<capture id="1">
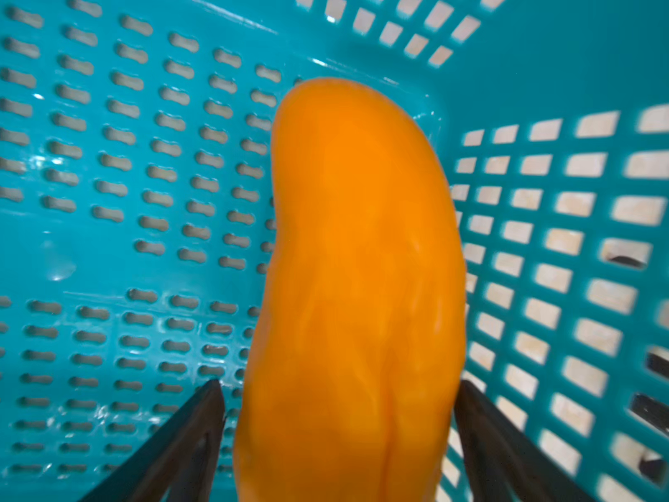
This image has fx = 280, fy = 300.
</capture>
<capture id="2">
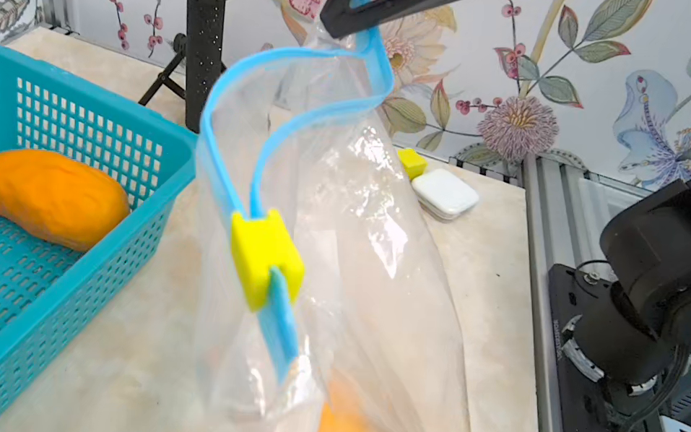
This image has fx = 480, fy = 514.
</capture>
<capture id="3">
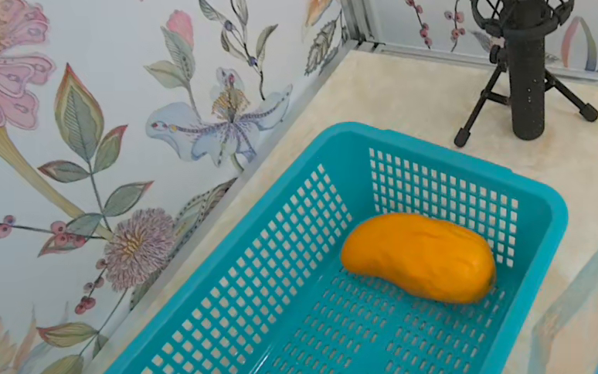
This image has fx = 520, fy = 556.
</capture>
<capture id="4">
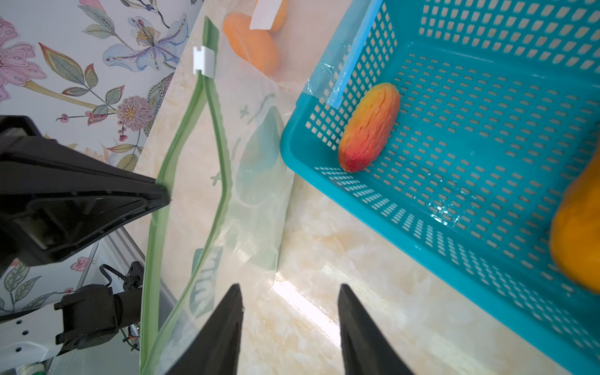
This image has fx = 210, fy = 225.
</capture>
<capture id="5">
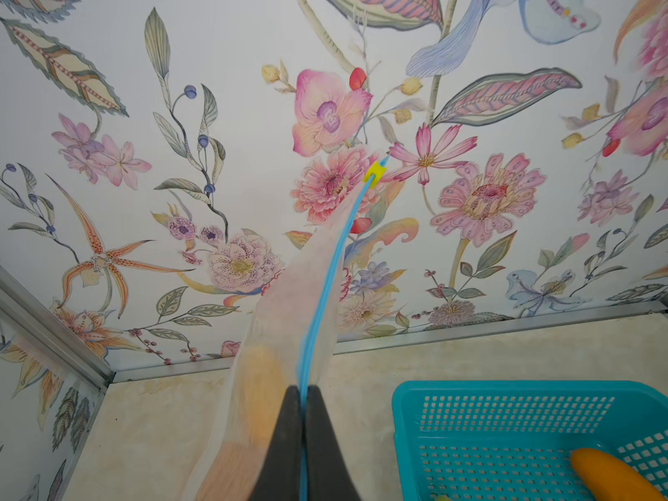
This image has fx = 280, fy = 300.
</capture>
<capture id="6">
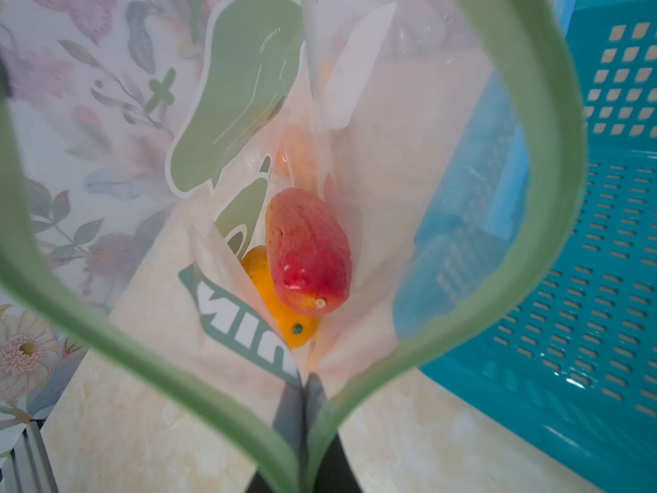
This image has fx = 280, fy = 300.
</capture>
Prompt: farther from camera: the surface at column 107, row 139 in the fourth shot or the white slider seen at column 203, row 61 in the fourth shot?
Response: surface at column 107, row 139 in the fourth shot

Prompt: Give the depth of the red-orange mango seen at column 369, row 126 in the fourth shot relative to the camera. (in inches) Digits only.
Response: 10.0

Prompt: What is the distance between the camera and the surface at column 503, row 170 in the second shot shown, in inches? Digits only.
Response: 28.9

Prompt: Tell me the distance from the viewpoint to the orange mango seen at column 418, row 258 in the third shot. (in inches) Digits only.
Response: 17.8

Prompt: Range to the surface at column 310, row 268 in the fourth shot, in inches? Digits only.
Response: 12.3

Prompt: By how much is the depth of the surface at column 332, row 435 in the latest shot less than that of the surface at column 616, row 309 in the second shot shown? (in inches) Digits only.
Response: 13.9

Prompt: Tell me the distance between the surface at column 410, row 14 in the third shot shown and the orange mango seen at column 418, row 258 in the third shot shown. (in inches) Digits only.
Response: 18.9

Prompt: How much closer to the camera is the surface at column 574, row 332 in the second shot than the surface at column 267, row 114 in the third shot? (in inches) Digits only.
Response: 11.3

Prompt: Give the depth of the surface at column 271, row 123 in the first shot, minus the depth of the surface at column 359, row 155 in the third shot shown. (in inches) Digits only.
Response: -16.5

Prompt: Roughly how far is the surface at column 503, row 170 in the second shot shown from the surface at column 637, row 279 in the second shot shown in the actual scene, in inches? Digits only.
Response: 14.4

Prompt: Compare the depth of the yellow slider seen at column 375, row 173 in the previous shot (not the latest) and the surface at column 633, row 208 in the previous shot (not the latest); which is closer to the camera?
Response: yellow slider seen at column 375, row 173 in the previous shot (not the latest)

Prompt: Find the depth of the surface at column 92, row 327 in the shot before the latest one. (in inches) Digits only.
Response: 17.9

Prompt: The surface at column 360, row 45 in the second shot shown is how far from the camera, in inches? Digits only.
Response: 9.9

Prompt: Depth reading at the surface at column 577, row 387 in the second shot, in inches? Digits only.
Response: 17.1

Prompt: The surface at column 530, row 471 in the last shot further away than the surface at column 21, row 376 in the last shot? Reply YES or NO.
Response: NO.

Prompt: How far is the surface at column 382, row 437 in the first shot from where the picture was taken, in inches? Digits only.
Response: 2.7

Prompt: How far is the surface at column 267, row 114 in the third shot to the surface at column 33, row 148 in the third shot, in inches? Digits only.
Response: 11.7

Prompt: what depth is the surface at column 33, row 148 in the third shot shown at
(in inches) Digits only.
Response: 20.5

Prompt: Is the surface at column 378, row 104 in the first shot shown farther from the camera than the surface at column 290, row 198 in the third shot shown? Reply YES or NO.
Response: NO.

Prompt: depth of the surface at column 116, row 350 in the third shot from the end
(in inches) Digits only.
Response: 19.0

